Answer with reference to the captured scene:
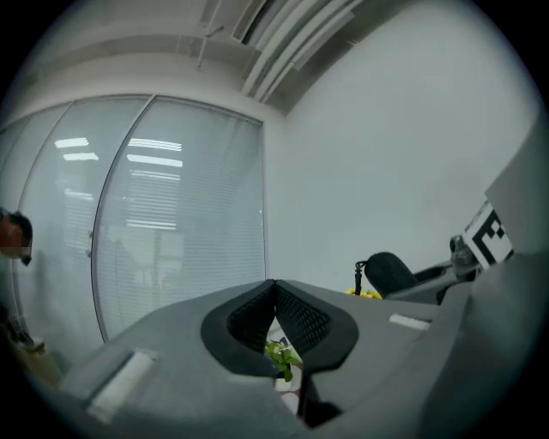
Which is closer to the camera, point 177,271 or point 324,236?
point 177,271

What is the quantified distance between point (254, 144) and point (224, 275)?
1.02 m

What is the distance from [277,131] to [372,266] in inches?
55.22

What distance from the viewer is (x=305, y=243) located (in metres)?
0.88

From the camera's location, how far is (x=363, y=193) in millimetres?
570

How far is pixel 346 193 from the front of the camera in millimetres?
649

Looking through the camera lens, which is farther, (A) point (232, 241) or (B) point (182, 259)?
(A) point (232, 241)

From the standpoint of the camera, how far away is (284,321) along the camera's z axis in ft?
0.29

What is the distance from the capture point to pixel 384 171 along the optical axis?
477 millimetres

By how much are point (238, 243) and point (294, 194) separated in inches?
22.75

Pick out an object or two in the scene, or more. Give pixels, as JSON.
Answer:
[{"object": "case", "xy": [392, 273]}]

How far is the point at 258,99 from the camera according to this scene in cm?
111.9

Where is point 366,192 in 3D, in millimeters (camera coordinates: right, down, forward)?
(453, -130, 555)

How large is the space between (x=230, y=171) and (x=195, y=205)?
1.110ft

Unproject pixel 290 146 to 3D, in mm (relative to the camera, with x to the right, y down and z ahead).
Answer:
(149, -697, 1139)

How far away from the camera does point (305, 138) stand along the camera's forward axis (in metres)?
0.97

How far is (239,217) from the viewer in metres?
0.81

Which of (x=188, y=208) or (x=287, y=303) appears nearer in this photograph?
(x=287, y=303)
